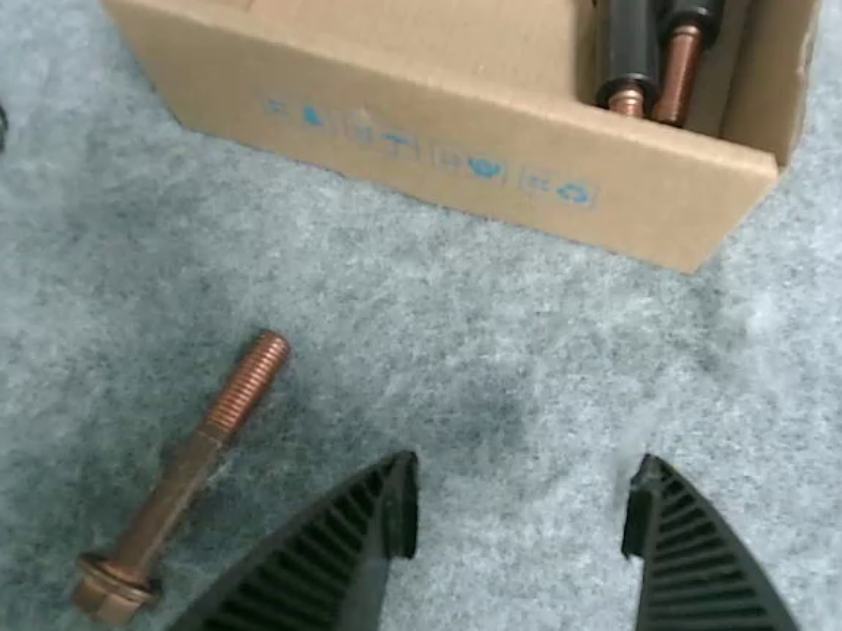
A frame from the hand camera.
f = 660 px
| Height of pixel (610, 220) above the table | 16 millimeters |
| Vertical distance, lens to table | 165 millimeters |
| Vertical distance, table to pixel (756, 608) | 73 millimeters |
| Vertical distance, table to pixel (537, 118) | 48 millimeters |
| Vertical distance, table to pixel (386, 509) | 49 millimeters |
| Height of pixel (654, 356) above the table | 0 millimeters |
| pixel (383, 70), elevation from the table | 49 millimeters |
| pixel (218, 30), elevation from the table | 48 millimeters |
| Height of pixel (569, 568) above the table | 0 millimeters |
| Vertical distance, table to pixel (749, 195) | 42 millimeters |
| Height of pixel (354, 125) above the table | 27 millimeters |
